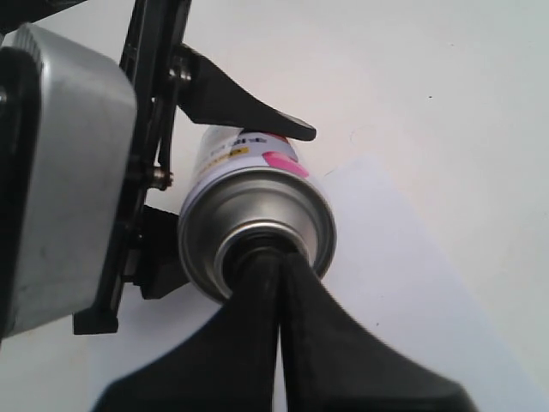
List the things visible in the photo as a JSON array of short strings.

["metal can", "white sheet", "pale surface", "black and grey gripper"]

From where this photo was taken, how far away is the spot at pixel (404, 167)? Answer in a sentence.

The scene depth at the spot at pixel (404, 167) is 30 cm.

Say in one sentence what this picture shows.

A black and grey gripper is at a metal can with a printed label, above a white sheet on a pale surface.

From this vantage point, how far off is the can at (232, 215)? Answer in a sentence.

The distance from the camera to the can at (232, 215) comes out to 14 cm.

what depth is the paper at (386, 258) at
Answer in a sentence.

The paper at (386, 258) appears at a camera distance of 26 cm.

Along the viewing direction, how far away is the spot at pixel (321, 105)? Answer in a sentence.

The range from the camera to the spot at pixel (321, 105) is 37 cm.

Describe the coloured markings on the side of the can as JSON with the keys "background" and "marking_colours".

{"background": "white", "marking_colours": ["pink", "yellow", "purple"]}

